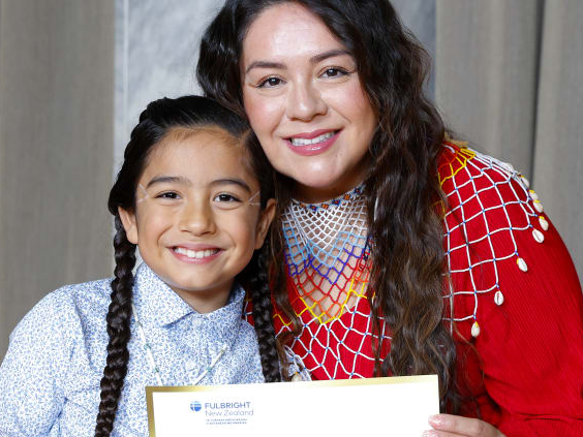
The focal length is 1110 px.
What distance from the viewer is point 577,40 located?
2776mm

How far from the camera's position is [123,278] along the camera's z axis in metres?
1.52

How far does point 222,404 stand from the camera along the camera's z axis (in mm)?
1269

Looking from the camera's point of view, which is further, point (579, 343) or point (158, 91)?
point (158, 91)

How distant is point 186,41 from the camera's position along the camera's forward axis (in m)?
3.15

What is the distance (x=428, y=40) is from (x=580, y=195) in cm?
64

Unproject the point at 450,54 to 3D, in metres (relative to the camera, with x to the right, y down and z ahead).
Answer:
(0.42, -0.43, 2.93)

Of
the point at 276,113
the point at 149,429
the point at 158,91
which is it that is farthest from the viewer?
the point at 158,91

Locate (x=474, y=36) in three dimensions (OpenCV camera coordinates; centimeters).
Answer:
(48, -48, 292)

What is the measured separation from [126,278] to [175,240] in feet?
0.39

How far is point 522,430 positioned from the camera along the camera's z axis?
54.2 inches

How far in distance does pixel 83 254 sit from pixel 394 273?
2166 mm

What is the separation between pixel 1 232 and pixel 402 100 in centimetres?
235

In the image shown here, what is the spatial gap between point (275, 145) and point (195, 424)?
0.44 metres

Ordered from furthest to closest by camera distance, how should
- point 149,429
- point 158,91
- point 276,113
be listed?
point 158,91, point 276,113, point 149,429

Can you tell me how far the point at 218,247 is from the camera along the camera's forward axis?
1452 mm

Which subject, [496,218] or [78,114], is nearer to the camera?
[496,218]

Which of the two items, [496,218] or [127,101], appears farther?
[127,101]

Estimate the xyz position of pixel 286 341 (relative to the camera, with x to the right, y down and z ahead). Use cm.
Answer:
(-1, 18, 162)

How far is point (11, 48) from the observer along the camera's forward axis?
11.9 feet

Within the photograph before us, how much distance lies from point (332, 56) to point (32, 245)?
7.52 feet

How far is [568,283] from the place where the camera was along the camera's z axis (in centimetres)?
150

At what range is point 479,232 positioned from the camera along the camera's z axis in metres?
1.51
